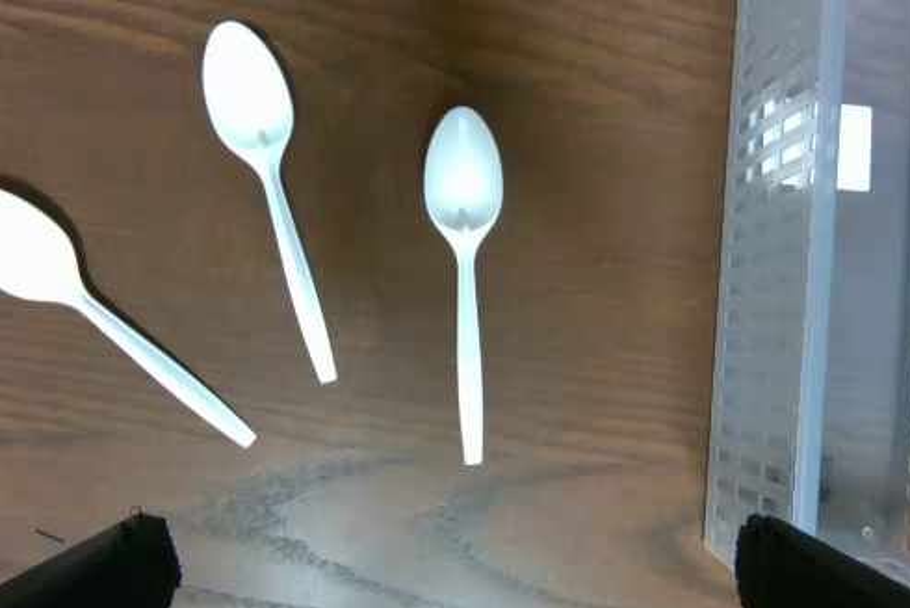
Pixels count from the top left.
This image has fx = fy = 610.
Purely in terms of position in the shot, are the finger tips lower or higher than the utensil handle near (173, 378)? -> lower
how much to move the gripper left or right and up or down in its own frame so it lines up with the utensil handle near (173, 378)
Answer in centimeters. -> 12.8 centimetres to the left, 6.9 centimetres down
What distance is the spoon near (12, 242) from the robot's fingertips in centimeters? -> approx. 27.2 centimetres
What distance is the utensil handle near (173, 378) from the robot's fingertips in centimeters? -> approx. 22.5 centimetres
